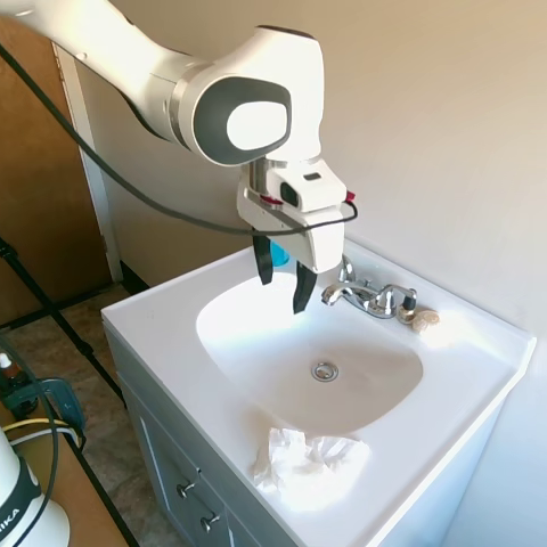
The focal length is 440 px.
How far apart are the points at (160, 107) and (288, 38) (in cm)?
14.6
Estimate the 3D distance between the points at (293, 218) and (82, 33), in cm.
27.5
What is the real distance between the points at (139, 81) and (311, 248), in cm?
25.3
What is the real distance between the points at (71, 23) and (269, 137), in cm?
19.4
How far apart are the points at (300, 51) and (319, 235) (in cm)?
18.9
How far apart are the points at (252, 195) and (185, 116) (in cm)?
19.8
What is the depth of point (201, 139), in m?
0.416
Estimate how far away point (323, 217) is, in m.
0.502
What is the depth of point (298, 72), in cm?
45.1
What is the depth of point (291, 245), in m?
0.555
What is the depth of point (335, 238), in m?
0.516
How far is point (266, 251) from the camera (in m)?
0.645
